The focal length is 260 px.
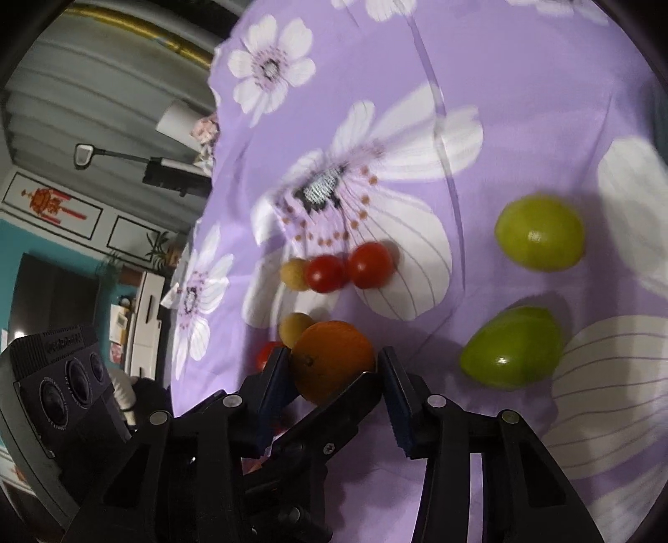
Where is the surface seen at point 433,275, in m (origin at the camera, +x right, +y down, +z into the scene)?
(0.056, -0.006, 0.136)

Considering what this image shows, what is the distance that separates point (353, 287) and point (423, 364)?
70 mm

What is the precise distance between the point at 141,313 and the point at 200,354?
1.817 m

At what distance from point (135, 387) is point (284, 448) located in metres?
1.027

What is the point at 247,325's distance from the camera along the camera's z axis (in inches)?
7.44

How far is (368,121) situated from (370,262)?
15.8 centimetres

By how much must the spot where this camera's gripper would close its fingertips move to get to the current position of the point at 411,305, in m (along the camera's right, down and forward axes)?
(0.043, -0.026, 0.011)

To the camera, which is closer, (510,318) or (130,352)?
(510,318)

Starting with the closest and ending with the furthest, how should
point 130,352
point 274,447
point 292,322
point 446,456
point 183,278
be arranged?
point 446,456 → point 274,447 → point 292,322 → point 183,278 → point 130,352

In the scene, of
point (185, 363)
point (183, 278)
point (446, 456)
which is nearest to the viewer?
point (446, 456)

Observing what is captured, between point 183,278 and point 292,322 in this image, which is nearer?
point 292,322

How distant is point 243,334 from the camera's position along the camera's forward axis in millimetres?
188

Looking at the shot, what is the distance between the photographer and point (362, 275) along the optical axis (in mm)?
148

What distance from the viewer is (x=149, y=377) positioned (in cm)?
150.8

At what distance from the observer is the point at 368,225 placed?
16.6cm

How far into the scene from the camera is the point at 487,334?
0.283ft

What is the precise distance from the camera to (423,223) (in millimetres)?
142

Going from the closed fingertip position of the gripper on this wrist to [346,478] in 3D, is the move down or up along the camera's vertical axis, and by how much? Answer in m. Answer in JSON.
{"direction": "down", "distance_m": 0.082}

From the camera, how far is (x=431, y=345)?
0.411 feet

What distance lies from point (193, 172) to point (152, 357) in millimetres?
1384

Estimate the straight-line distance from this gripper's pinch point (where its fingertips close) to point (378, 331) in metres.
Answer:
0.034

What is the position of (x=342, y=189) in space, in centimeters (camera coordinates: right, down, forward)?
(0.6, -6.7, 16.9)

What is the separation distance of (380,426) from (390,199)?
0.441ft

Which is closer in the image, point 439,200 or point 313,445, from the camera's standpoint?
point 313,445

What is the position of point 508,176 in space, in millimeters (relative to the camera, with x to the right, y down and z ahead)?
(91, -57, 102)

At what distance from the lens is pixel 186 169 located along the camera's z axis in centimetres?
109.3

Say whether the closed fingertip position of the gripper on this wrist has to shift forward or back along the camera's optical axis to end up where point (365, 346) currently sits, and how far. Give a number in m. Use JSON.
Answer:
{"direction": "back", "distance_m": 0.019}
